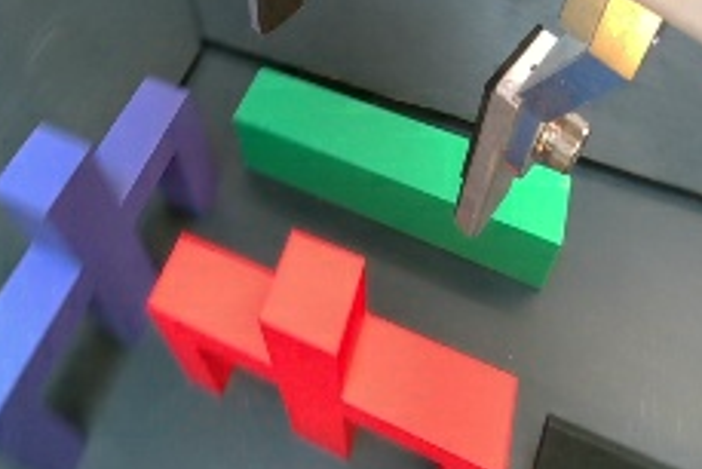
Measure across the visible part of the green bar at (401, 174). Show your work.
Physical size ≈ 19.8 cm
Edge pixels: (236, 111), (563, 236)
Apparent size = √((563 − 236)² + (236 − 111)²) = 350 px
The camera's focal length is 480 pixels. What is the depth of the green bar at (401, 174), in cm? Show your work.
Distance from the camera = focal length × physical size / apparent size = 480 × 19.8 / 350 = 27.2 cm
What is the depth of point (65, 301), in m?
0.216
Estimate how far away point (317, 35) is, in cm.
35.5
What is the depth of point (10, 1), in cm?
29.0
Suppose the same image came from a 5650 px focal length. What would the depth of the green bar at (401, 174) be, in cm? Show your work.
Distance from the camera = focal length × physical size / apparent size = 5650 × 19.8 / 350 = 319.6 cm
